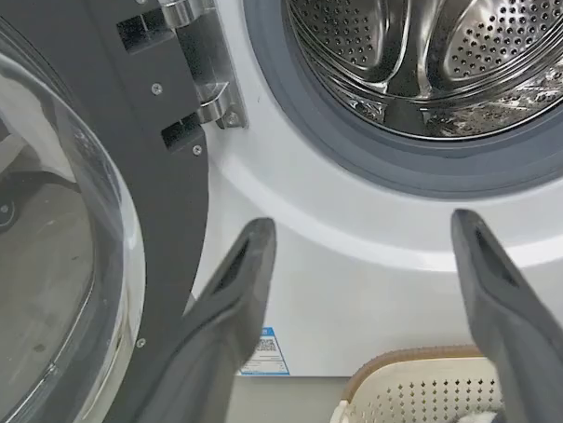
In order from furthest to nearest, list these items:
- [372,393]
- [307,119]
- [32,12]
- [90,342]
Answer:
[372,393]
[307,119]
[90,342]
[32,12]

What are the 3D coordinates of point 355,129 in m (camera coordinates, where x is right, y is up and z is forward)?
(0.071, 0.079, 0.435)

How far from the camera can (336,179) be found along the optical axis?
427mm

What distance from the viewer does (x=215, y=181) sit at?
43.2 cm

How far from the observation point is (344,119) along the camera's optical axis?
436 mm

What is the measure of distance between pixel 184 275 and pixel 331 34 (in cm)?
26.1

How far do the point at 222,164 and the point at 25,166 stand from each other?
0.180 m

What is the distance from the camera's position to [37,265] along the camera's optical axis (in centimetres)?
31.8

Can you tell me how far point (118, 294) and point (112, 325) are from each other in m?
0.018

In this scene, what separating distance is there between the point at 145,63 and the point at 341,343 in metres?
0.395

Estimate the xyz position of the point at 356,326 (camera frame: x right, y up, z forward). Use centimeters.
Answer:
(8.8, -13.5, 53.2)

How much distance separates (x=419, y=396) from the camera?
1.677 feet

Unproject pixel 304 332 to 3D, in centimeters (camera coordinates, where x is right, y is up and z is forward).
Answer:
(2.8, -14.6, 55.9)

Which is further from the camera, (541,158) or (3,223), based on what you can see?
(541,158)

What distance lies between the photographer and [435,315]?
49.2 cm

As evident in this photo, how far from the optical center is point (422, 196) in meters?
0.420

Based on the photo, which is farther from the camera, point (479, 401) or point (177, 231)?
point (479, 401)

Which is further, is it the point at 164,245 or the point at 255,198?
the point at 255,198

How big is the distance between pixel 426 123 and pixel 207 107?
253 mm

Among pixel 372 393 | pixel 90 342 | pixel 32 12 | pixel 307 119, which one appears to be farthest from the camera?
pixel 372 393

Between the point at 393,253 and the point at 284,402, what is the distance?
0.989ft

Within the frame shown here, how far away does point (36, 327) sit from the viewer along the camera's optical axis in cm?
33.3

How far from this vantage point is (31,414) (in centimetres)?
32.4
